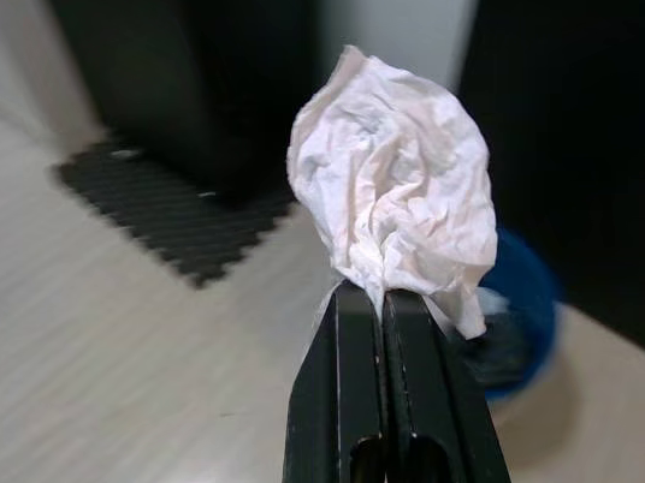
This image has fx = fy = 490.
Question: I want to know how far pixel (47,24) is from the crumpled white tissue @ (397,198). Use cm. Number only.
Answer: 113.7

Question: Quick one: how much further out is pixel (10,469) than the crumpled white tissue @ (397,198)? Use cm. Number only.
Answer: 72.4

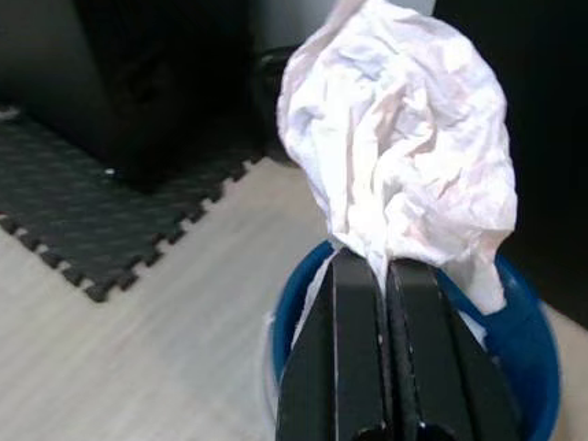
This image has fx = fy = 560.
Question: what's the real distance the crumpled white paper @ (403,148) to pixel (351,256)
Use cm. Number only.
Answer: 2.7

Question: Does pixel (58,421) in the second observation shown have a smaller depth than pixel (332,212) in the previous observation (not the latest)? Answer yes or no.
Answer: no

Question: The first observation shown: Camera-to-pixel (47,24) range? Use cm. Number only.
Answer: 98.8

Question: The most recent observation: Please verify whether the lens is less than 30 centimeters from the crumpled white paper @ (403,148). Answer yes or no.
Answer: yes

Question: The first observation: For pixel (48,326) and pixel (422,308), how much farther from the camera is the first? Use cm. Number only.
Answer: 85.8

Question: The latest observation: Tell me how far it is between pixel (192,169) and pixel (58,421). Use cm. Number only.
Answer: 45.3

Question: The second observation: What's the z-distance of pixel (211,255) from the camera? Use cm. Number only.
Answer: 95.9

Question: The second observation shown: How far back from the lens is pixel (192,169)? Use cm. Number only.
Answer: 102.4

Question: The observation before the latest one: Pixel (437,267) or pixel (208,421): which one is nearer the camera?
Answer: pixel (437,267)

